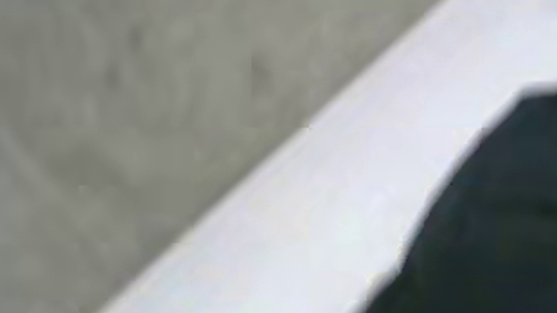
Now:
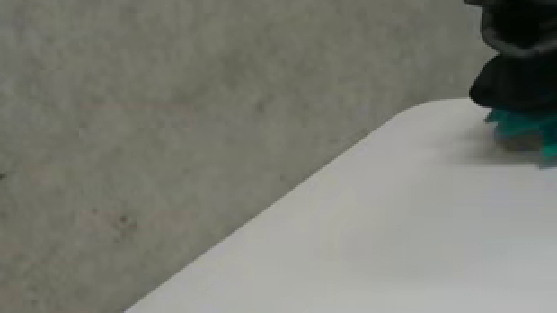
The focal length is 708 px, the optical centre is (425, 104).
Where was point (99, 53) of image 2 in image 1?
out of view
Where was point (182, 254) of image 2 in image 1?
[318, 96]
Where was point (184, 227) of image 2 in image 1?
[315, 69]
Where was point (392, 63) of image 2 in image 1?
out of view
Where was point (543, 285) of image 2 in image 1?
out of view
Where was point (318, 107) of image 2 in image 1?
out of view
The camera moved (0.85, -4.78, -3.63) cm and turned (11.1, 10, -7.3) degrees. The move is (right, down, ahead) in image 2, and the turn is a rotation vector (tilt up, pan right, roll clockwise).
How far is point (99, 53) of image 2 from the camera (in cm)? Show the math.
Same point in image 1: out of view, so can't triangulate
Depth ≈ 67.5 cm
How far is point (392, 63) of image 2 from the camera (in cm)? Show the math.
Same point in image 1: out of view, so can't triangulate
Depth ≈ 98.7 cm
